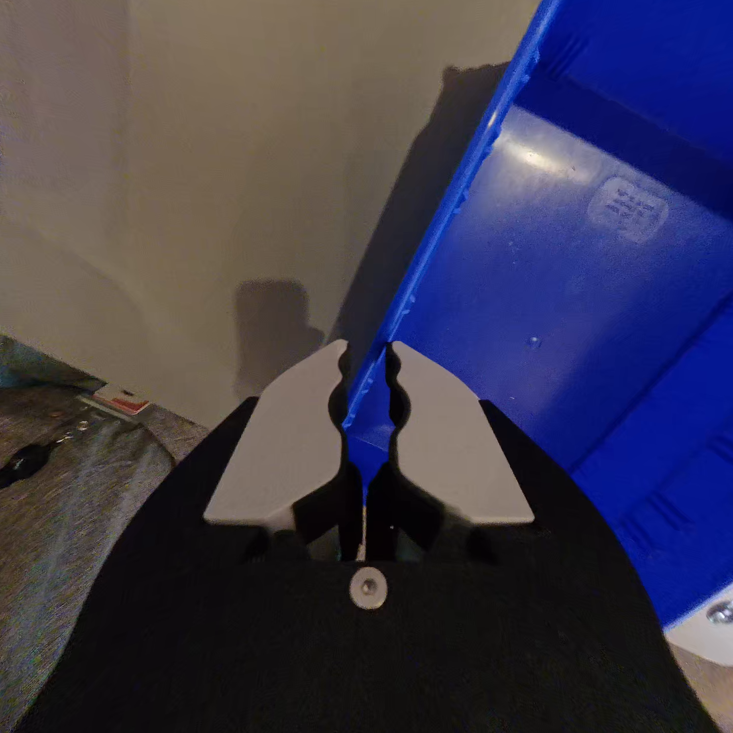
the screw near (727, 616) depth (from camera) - 0.302m.
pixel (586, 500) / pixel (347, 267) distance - 0.189m.
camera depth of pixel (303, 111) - 0.188m.
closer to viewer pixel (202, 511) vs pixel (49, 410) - Pixel (202, 511).
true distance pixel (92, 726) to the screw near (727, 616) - 0.499m.
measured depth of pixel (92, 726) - 0.038m.
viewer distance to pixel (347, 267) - 0.219m.
